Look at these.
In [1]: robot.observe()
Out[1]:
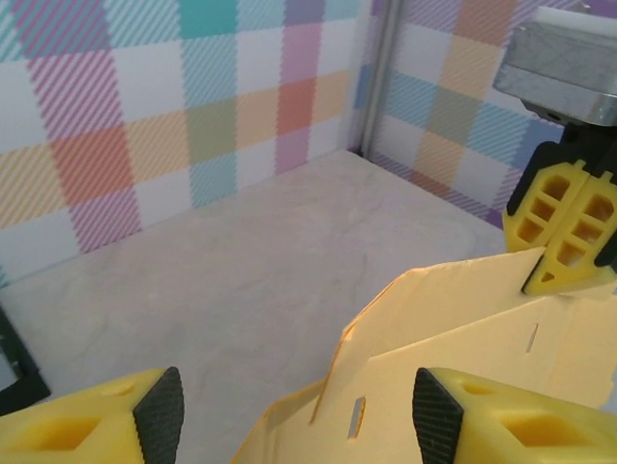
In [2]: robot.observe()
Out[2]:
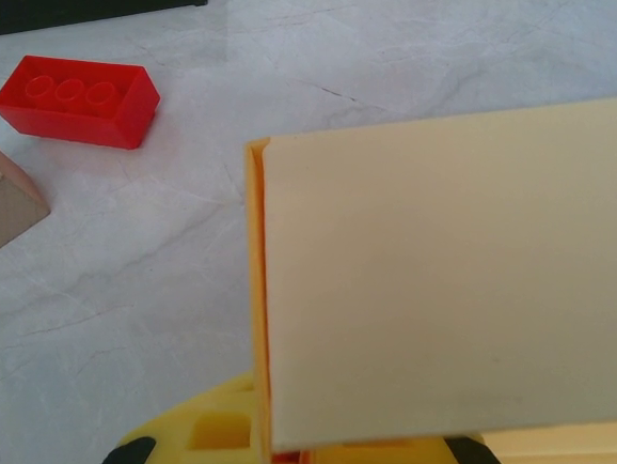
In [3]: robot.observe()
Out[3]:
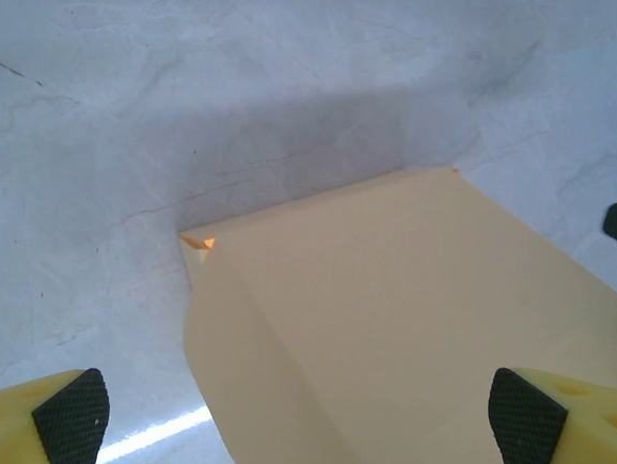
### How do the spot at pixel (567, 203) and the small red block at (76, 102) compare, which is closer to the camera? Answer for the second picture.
It's the spot at pixel (567, 203).

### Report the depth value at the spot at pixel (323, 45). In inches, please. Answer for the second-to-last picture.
Close to 8.2 inches.

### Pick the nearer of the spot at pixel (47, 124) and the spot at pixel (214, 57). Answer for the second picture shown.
The spot at pixel (47, 124), it seems.

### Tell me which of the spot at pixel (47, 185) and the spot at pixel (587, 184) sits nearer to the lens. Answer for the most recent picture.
The spot at pixel (47, 185) is closer to the camera.

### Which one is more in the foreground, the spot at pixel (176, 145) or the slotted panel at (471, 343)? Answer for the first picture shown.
The nearer one is the slotted panel at (471, 343).

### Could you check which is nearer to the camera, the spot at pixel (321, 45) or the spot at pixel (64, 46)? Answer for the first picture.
The spot at pixel (64, 46) is closer.

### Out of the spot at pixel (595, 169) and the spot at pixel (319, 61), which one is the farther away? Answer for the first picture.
My answer is the spot at pixel (319, 61).

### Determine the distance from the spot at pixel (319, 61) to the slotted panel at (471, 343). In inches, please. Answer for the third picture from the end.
Looks like 24.4 inches.

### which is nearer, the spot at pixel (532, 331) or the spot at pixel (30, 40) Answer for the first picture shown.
Closer: the spot at pixel (532, 331)

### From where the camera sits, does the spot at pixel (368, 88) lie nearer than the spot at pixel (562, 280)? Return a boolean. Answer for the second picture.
False

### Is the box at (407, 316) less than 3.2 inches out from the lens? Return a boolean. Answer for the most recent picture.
False

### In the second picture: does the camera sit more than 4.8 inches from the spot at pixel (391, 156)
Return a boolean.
False

